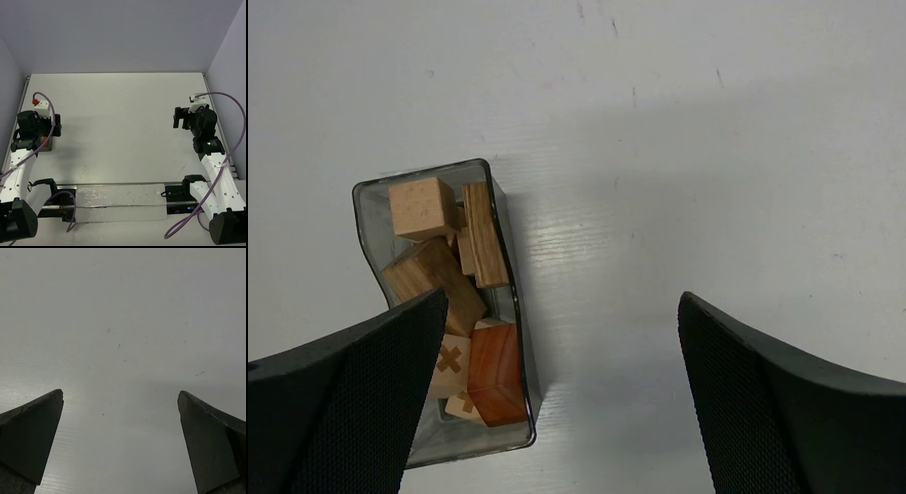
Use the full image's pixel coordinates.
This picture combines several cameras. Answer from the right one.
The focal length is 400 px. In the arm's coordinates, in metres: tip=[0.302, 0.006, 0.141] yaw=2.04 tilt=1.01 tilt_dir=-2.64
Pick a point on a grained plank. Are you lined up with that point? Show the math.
Grained plank: pixel (486, 235)
Where the gripper would land if lowered vertically: (577, 299)
Offset right in the image ≈ -0.049 m
Offset up in the image ≈ 0.035 m
Image right, in the arm's axes = (cos(yaw), sin(yaw)) = (cos(2.04), sin(2.04)) = (-0.452, 0.892)
Image up, in the arm's axes = (-sin(yaw), cos(yaw)) = (-0.892, -0.452)
Move = offset right × image right + offset up × image up = -0.049 × (-0.452, 0.892) + 0.035 × (-0.892, -0.452) = (-0.009, -0.060) m
New position = tip + move = (0.302, 0.006) + (-0.009, -0.060) = (0.293, -0.054) m
Distance to move = √((-0.009)² + (-0.060)²) = 0.061 m
Lined up (within 0.02 m)? 0.061 ≥ 0.02, so no
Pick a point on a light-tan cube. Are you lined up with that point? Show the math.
Light-tan cube: pixel (420, 206)
Where the gripper would land if lowered vertically: (577, 299)
Offset right in the image ≈ -0.086 m
Offset up in the image ≈ 0.051 m
Image right, in the arm's axes = (cos(yaw), sin(yaw)) = (cos(2.04), sin(2.04)) = (-0.452, 0.892)
Image up, in the arm's axes = (-sin(yaw), cos(yaw)) = (-0.892, -0.452)
Move = offset right × image right + offset up × image up = -0.086 × (-0.452, 0.892) + 0.051 × (-0.892, -0.452) = (-0.007, -0.100) m
New position = tip + move = (0.302, 0.006) + (-0.007, -0.100) = (0.295, -0.094) m
Distance to move = √((-0.007)² + (-0.100)²) = 0.100 m
Lined up (within 0.02 m)? 0.100 ≥ 0.02, so no
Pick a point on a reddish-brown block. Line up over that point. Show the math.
Reddish-brown block: pixel (498, 374)
Where the gripper would land if lowered vertically: (577, 299)
Offset right in the image ≈ -0.040 m
Offset up in the image ≈ -0.042 m
Image right, in the arm's axes = (cos(yaw), sin(yaw)) = (cos(2.04), sin(2.04)) = (-0.452, 0.892)
Image up, in the arm's axes = (-sin(yaw), cos(yaw)) = (-0.892, -0.452)
Move = offset right × image right + offset up × image up = -0.040 × (-0.452, 0.892) + (-0.042) × (-0.892, -0.452) = (0.056, -0.017) m
New position = tip + move = (0.302, 0.006) + (0.056, -0.017) = (0.358, -0.011) m
Distance to move = √(0.056² + (-0.017)²) = 0.059 m
Already lined up (within 0.02 m)? 0.059 ≥ 0.02, so no
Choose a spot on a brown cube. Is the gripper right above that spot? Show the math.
Brown cube: pixel (434, 277)
Where the gripper would land if lowered vertically: (577, 299)
Offset right in the image ≈ -0.081 m
Offset up in the image ≈ 0.012 m
Image right, in the arm's axes = (cos(yaw), sin(yaw)) = (cos(2.04), sin(2.04)) = (-0.452, 0.892)
Image up, in the arm's axes = (-sin(yaw), cos(yaw)) = (-0.892, -0.452)
Move = offset right × image right + offset up × image up = -0.081 × (-0.452, 0.892) + 0.012 × (-0.892, -0.452) = (0.026, -0.078) m
New position = tip + move = (0.302, 0.006) + (0.026, -0.078) = (0.328, -0.072) m
Distance to move = √(0.026² + (-0.078)²) = 0.082 m
Lined up (within 0.02 m)? 0.082 ≥ 0.02, so no
